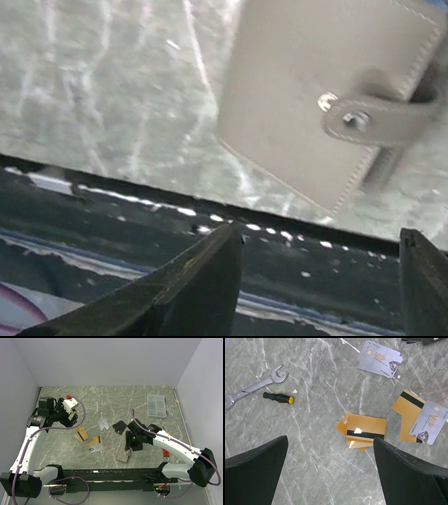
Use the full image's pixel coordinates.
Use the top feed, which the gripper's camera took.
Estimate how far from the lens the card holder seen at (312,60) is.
198 mm.

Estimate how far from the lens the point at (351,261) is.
278 mm.

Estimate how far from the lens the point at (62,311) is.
440 mm.

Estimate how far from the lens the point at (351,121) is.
200 mm.

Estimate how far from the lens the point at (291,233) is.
287 mm.

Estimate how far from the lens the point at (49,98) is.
306 mm.

